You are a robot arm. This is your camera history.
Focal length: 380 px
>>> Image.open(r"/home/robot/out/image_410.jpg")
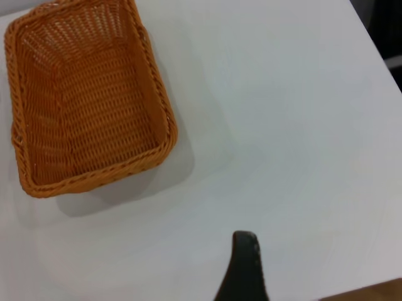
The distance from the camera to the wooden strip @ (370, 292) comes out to 44 cm.
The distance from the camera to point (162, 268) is 48 cm.
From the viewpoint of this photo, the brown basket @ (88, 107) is 59 cm away.
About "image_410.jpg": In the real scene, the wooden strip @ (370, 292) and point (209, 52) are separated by 40 cm, point to point.
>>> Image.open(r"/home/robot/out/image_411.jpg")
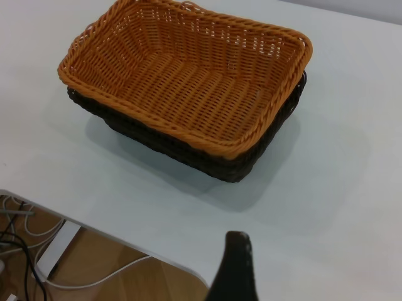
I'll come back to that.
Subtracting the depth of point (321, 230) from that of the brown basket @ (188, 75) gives 11 cm.
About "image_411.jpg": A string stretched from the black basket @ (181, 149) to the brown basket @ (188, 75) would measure 17 cm.
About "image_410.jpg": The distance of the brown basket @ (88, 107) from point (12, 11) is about 30 cm.
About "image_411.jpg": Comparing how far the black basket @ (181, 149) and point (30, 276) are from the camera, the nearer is the black basket @ (181, 149).
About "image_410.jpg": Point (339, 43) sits 58 cm from the camera.
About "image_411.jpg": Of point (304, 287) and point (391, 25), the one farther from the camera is point (391, 25).
